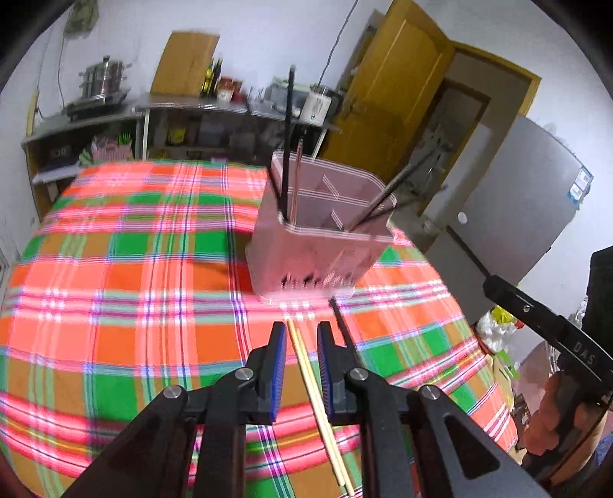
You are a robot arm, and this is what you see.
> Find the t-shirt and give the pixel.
I can't tell, because I don't see any t-shirt.
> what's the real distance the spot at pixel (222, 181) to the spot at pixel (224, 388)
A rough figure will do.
45 cm.
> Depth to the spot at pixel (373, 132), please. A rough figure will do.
151 cm.
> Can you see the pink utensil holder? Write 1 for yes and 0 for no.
1
